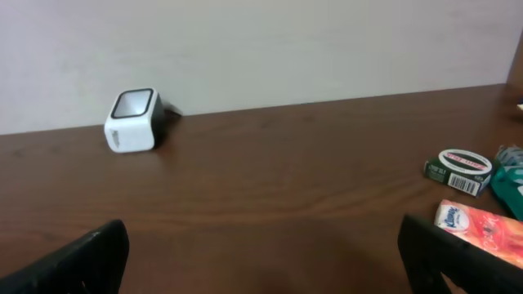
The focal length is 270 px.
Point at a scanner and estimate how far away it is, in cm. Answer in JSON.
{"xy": [133, 121], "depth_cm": 45.9}
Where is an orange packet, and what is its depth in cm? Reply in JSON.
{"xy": [479, 227], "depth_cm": 25.5}
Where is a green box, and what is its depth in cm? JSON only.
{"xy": [462, 171], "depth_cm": 32.7}
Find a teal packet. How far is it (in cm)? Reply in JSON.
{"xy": [510, 176], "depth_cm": 30.1}
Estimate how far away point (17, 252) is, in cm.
31.3
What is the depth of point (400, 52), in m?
0.558
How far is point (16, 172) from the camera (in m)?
0.468
